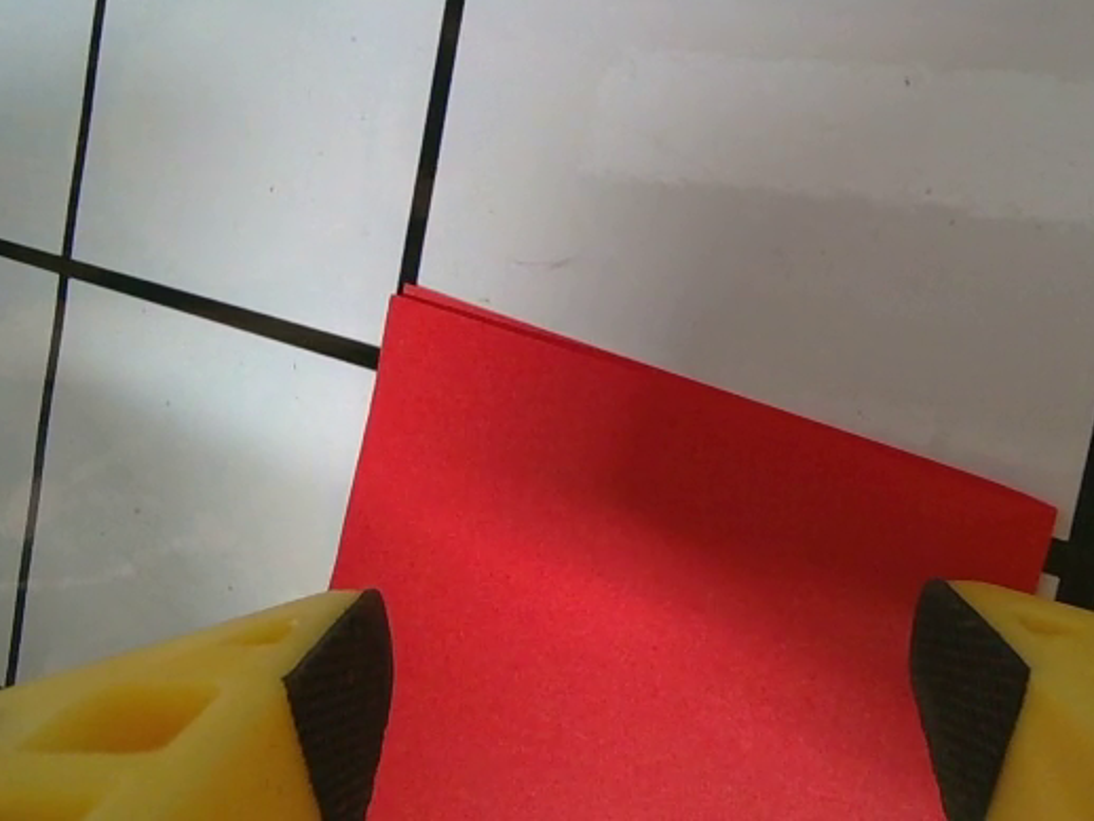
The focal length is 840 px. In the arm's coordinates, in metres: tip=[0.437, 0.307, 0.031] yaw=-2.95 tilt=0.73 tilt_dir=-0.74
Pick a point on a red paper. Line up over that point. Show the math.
Red paper: at (649, 577)
Where the gripper would land: (706, 602)
Offset right in the picture ≈ -0.008 m
Offset up in the picture ≈ 0.003 m
Picture right, in the arm's axes = (cos(yaw), sin(yaw)) = (cos(-2.95), sin(-2.95)) = (-0.982, -0.190)
Picture up, in the arm's axes = (-sin(yaw), cos(yaw)) = (0.190, -0.982)
Move = offset right × picture right + offset up × picture up = -0.008 × (-0.982, -0.190) + 0.003 × (0.190, -0.982) = (0.008, -0.001) m
New position = tip + move = (0.437, 0.307) + (0.008, -0.001) = (0.445, 0.306) m
Distance to move = √(0.008² + (-0.001)²) = 0.008 m
Already lined up (within 0.02 m)? 0.008 < 0.02, so yes
